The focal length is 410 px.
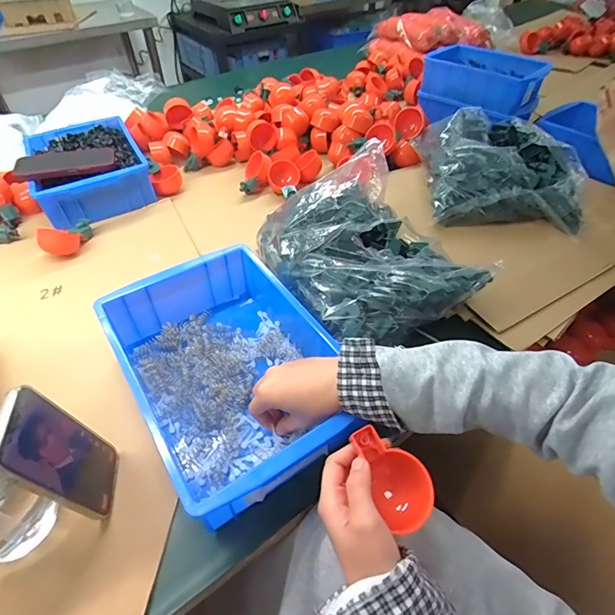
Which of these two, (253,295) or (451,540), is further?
(253,295)

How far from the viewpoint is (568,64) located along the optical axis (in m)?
1.730

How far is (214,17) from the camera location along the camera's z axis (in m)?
1.985

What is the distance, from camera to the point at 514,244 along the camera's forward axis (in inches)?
26.57

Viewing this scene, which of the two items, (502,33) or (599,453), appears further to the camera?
(502,33)

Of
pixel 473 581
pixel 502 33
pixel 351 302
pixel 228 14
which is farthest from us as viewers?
pixel 228 14

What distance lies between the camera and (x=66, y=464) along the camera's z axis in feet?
1.192

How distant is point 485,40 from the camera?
1.530 meters

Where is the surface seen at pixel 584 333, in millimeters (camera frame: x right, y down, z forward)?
(528, 49, 781)

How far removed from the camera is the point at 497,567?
40.8 cm

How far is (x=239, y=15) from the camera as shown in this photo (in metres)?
2.046

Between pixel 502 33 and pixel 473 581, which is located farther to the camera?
pixel 502 33

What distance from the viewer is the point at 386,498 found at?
34.8cm

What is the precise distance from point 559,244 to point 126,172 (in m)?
0.769

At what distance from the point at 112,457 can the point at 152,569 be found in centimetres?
11.7

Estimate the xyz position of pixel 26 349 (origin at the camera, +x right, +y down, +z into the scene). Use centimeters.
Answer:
(-38.6, 5.8, 56.2)

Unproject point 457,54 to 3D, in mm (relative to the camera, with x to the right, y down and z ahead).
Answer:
(388, -655, 1060)

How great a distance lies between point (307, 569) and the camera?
37.4cm

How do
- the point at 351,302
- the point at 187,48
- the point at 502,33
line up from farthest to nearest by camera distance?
the point at 187,48 → the point at 502,33 → the point at 351,302

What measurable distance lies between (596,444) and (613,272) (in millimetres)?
444

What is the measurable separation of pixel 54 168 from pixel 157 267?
288 millimetres

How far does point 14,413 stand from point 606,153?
104.8cm

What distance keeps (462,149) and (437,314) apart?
1.201ft
